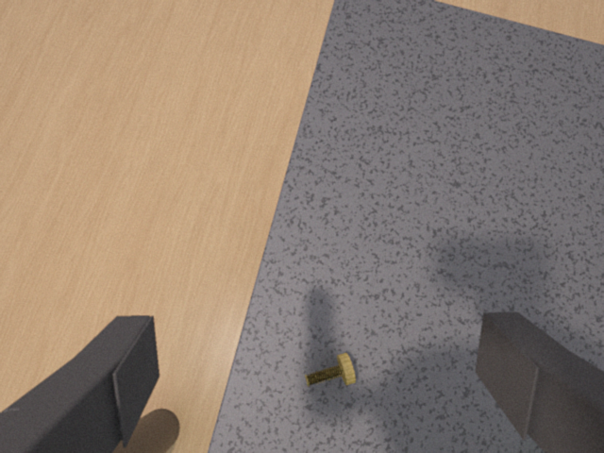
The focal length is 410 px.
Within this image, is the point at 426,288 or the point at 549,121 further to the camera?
the point at 549,121

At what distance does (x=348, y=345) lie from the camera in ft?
1.37

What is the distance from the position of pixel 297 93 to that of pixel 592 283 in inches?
36.26

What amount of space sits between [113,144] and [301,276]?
884mm

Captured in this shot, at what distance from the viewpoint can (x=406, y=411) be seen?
40.5 cm

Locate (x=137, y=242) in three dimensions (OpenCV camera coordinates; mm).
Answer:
(-417, 39, 1040)

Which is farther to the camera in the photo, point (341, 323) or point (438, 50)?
point (438, 50)

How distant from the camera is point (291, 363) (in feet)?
1.34

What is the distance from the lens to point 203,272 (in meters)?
1.03

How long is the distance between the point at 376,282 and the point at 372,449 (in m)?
0.16

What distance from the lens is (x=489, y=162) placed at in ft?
1.59

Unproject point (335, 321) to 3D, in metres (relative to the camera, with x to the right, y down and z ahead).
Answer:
(0.034, 0.098, 0.423)

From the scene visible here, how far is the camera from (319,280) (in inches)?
17.04

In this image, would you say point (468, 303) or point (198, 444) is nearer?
point (468, 303)

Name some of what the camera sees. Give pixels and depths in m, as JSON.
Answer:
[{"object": "bolt", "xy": [334, 372], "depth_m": 0.392}]

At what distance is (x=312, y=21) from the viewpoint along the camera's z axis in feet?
4.13

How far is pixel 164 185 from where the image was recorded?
1.08 metres

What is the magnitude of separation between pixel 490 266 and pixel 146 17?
3.986 ft
